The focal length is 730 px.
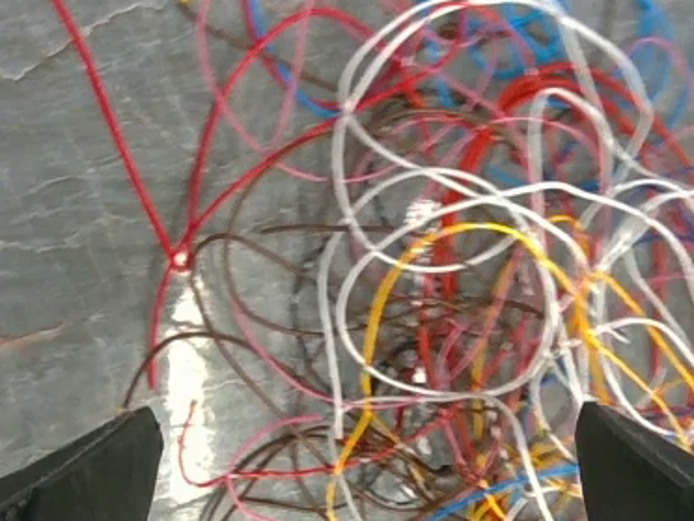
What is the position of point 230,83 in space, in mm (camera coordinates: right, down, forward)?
(-39, -58, 251)

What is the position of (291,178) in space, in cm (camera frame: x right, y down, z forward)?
(-1.9, -2.8, 26.4)

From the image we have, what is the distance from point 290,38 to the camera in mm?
259

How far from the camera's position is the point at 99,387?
23.7 cm

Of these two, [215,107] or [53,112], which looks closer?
[53,112]

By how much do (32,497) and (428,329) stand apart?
202mm

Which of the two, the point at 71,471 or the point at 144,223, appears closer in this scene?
the point at 71,471

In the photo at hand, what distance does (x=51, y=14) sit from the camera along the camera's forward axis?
0.224m

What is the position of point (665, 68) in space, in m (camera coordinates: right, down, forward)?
(0.153, -0.092, 0.354)

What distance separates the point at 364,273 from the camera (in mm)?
279

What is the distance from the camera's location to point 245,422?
262 mm

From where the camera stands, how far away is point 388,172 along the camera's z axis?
28.1 cm

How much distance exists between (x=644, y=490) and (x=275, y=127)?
18.7 centimetres

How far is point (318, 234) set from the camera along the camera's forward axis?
270 millimetres

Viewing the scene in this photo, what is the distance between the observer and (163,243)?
0.801 ft

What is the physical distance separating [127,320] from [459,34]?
0.165 m

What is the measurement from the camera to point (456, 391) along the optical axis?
11.68 inches

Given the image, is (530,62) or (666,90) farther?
(666,90)

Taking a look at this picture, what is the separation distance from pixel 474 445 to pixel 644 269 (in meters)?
0.133

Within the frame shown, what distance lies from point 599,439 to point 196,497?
0.169m

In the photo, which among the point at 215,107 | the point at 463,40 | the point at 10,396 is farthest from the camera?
the point at 463,40

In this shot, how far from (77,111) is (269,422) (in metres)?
0.123

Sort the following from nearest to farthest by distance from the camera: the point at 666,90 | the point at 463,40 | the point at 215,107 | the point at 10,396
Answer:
the point at 10,396, the point at 215,107, the point at 463,40, the point at 666,90
